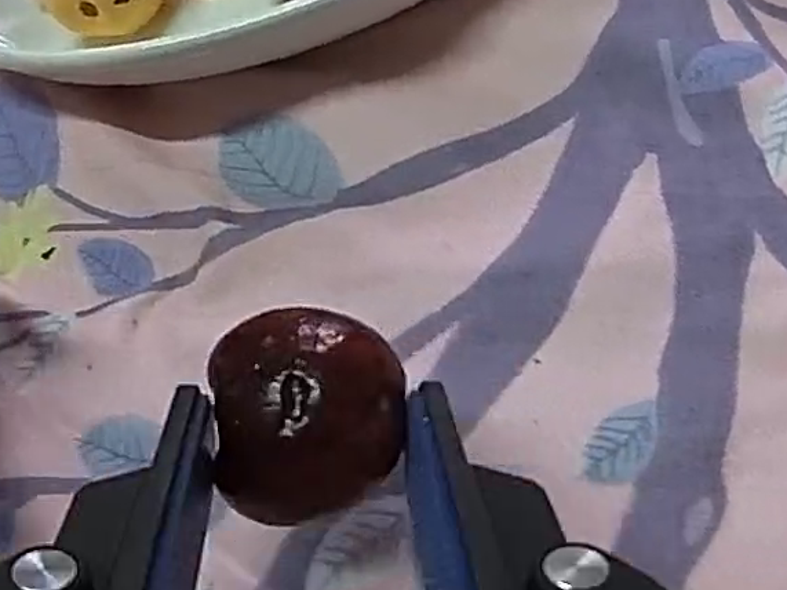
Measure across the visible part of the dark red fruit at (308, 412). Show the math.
Actual size ≈ 3.2 cm
Edges: (301, 308), (316, 516)
Size in the image = √((316 − 301)² + (516 − 308)²) = 209 px
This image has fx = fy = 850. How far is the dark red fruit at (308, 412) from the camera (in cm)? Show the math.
Depth = focal length × actual size / size in the image = 850 × 3.2 / 209 = 13.0 cm
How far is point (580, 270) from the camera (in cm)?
17.0
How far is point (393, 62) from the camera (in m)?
0.224
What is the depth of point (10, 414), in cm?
18.6
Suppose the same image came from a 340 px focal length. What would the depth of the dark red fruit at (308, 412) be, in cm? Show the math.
Depth = focal length × actual size / size in the image = 340 × 3.2 / 209 = 5.2 cm
